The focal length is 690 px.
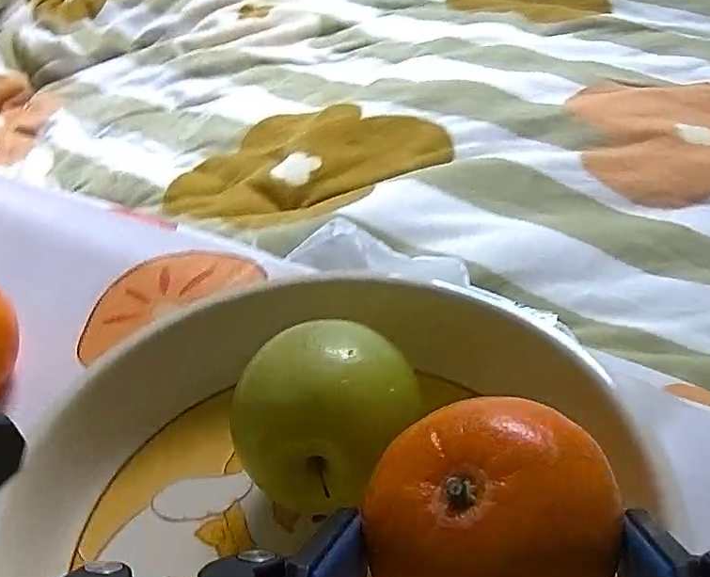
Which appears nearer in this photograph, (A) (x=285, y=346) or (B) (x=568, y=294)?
(A) (x=285, y=346)

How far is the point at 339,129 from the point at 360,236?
31.8 cm

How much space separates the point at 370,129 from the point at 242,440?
1.890 ft

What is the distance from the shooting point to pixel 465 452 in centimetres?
12.3

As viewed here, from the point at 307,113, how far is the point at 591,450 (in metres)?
0.729

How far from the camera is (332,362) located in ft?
0.601

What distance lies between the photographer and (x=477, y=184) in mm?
625

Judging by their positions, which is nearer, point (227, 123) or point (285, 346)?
point (285, 346)

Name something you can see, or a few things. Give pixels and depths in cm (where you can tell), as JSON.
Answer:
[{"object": "cream bowl", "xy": [36, 456]}, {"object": "green apple", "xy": [327, 428], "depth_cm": 17.7}]

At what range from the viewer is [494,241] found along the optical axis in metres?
0.564

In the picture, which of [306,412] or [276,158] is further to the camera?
[276,158]

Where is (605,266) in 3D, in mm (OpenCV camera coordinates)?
(198, -19, 535)

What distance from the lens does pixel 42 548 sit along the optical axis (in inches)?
7.60

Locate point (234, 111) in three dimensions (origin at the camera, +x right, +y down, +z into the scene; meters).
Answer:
(-0.154, -0.220, 0.852)

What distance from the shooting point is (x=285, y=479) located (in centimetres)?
18.5

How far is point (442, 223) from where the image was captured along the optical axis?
58.5 centimetres

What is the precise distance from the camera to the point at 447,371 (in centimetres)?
22.7

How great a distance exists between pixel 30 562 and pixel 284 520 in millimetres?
82
